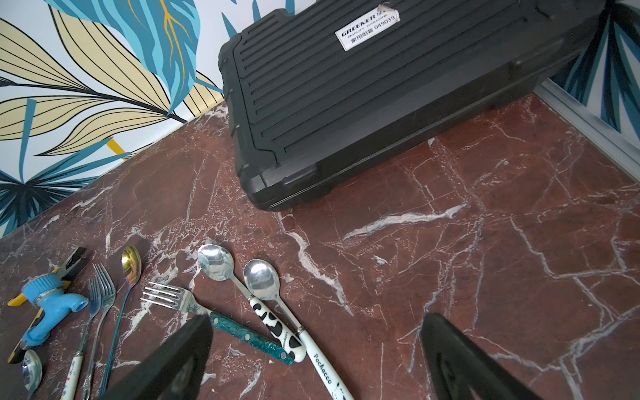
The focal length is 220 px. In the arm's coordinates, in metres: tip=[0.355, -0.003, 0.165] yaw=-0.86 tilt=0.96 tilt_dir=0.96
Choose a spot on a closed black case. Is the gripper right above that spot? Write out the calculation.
Closed black case: pixel (381, 104)
Spot straight below the gripper: (366, 319)
Offset right in the picture ≈ 0.042 m
Offset up in the picture ≈ 0.173 m
Picture right, in the arm's axes = (cos(yaw), sin(yaw)) = (cos(-0.86), sin(-0.86)) = (0.652, -0.758)
Picture up, in the arm's axes = (-sin(yaw), cos(yaw)) = (0.758, 0.652)
Move = offset right × picture right + offset up × picture up = 0.042 × (0.652, -0.758) + 0.173 × (0.758, 0.652) = (0.159, 0.081) m
New position = tip + move = (0.355, -0.003) + (0.159, 0.081) = (0.514, 0.078) m
Length of the move = √(0.159² + 0.081²) = 0.178 m
Lined up (within 0.02 m)? 0.178 ≥ 0.02, so no
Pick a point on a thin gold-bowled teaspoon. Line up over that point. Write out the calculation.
Thin gold-bowled teaspoon: pixel (131, 266)
Spot straight below the gripper: (366, 319)
Offset right in the picture ≈ -0.334 m
Offset up in the picture ≈ 0.059 m
Picture right, in the arm's axes = (cos(yaw), sin(yaw)) = (cos(-0.86), sin(-0.86)) = (0.652, -0.758)
Picture up, in the arm's axes = (-sin(yaw), cos(yaw)) = (0.758, 0.652)
Move = offset right × picture right + offset up × picture up = -0.334 × (0.652, -0.758) + 0.059 × (0.758, 0.652) = (-0.173, 0.292) m
New position = tip + move = (0.355, -0.003) + (-0.173, 0.292) = (0.182, 0.289) m
Length of the move = √((-0.173)² + 0.292²) = 0.339 m
Lined up before moving (within 0.02 m)? 0.339 ≥ 0.02, so no
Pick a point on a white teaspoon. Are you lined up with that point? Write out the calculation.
White teaspoon: pixel (261, 279)
Spot straight below the gripper: (366, 319)
Offset right in the picture ≈ -0.113 m
Offset up in the picture ≈ 0.036 m
Picture right, in the arm's axes = (cos(yaw), sin(yaw)) = (cos(-0.86), sin(-0.86)) = (0.652, -0.758)
Picture up, in the arm's axes = (-sin(yaw), cos(yaw)) = (0.758, 0.652)
Move = offset right × picture right + offset up × picture up = -0.113 × (0.652, -0.758) + 0.036 × (0.758, 0.652) = (-0.046, 0.109) m
New position = tip + move = (0.355, -0.003) + (-0.046, 0.109) = (0.309, 0.106) m
Length of the move = √((-0.046)² + 0.109²) = 0.118 m
Lined up (within 0.02 m)? 0.118 ≥ 0.02, so no
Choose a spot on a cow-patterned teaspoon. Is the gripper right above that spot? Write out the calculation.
Cow-patterned teaspoon: pixel (216, 261)
Spot straight below the gripper: (366, 319)
Offset right in the picture ≈ -0.175 m
Offset up in the picture ≈ 0.057 m
Picture right, in the arm's axes = (cos(yaw), sin(yaw)) = (cos(-0.86), sin(-0.86)) = (0.652, -0.758)
Picture up, in the arm's axes = (-sin(yaw), cos(yaw)) = (0.758, 0.652)
Move = offset right × picture right + offset up × picture up = -0.175 × (0.652, -0.758) + 0.057 × (0.758, 0.652) = (-0.071, 0.170) m
New position = tip + move = (0.355, -0.003) + (-0.071, 0.170) = (0.284, 0.167) m
Length of the move = √((-0.071)² + 0.170²) = 0.184 m
Lined up (within 0.02 m)? 0.184 ≥ 0.02, so no
